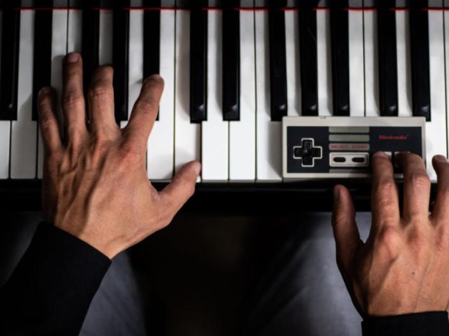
What's your best estimate of how long the nes controller at (346, 144) is? No need to be exact. Spell it out.
One hundred twenty-one millimetres.

Checking: how far is the nes controller at (346, 144) from the white piano key at (435, 92)? No need to be exact. Spell it out.
Ninety millimetres.

What would a ruler say the white piano key at (435, 92) is, lengthwise? No need to be exact. Spell it out.
One hundred fifty-two millimetres.

Whats the length of the black piano key at (198, 63)
No need to be exact. Spell it out.
One hundred millimetres.

How far back from the lens is the white piano key at (435, 92)? No need to be exact. Spell it out.
Six hundred one millimetres.

